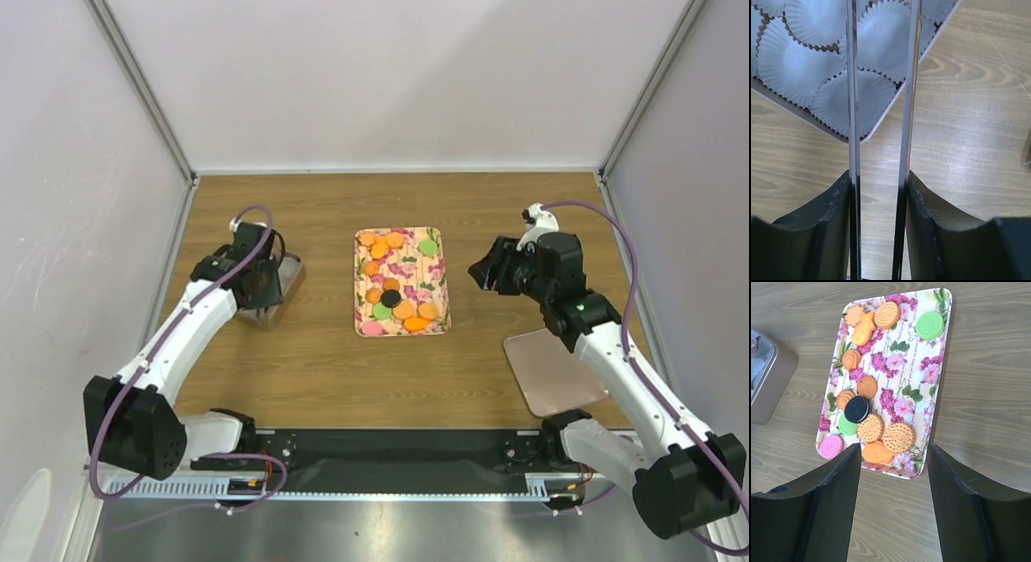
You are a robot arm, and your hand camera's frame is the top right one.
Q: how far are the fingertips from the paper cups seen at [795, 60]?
14 cm
